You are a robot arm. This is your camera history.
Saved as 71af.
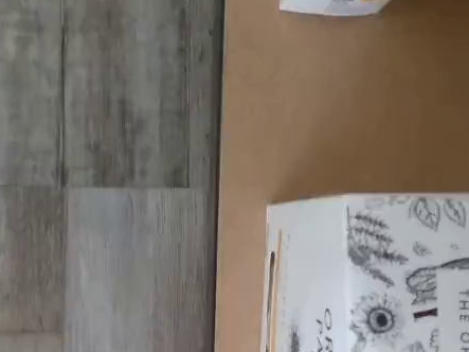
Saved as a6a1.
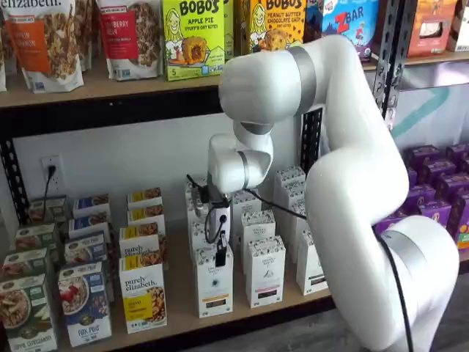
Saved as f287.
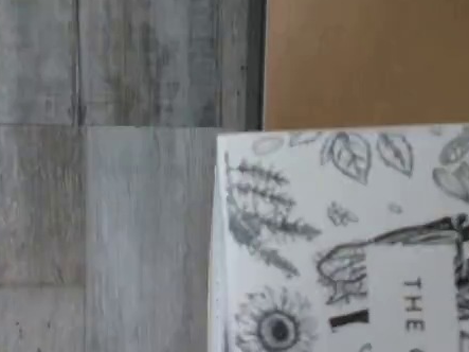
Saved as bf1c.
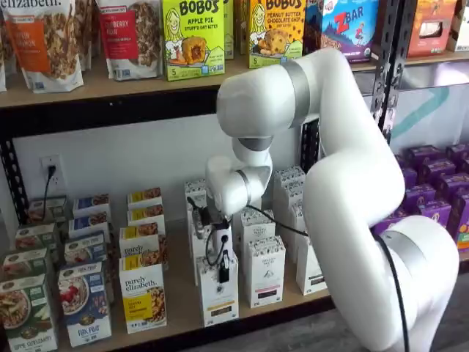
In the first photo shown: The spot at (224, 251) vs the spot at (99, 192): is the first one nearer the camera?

yes

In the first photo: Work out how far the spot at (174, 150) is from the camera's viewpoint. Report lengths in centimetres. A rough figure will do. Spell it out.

forty-four centimetres

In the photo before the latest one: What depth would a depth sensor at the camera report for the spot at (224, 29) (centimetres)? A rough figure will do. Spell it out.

thirty-eight centimetres

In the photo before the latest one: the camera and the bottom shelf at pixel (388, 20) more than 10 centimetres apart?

yes

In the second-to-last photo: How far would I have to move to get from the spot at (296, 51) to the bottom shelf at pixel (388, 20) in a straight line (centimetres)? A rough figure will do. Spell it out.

five centimetres

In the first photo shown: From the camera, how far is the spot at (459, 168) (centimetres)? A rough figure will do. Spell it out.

thirty-seven centimetres

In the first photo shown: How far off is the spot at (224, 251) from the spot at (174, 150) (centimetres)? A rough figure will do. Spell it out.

ten centimetres

